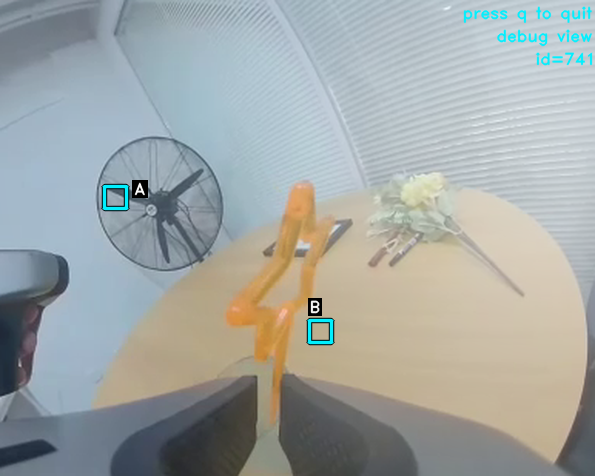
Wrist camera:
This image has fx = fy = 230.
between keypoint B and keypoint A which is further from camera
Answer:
keypoint A
